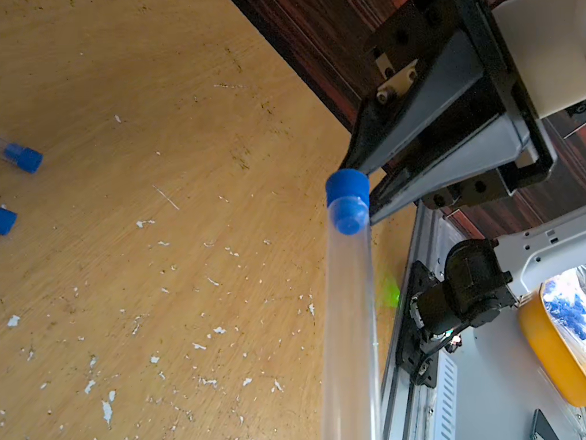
**Question:** What's the range from the camera to the blue stoppers @ (24, 158)?
**Answer:** 33.2cm

**Question:** depth of the point at (185, 198)
**Answer:** 41.7cm

**Question:** Which is at less depth: the point at (492, 14) or the point at (310, 425)?
**Answer:** the point at (492, 14)

**Question:** Report the point-to-point distance between the blue stoppers @ (24, 158) and the point at (250, 170).
**Answer:** 22.7cm

**Question:** How much distance lies between the point at (492, 14) and the point at (430, 81), point to point?
**Answer:** 4.2cm

**Question:** I'm trying to figure out how much farther back the point at (250, 170) is than the point at (124, 344). Any idea?
**Answer:** 18.9cm

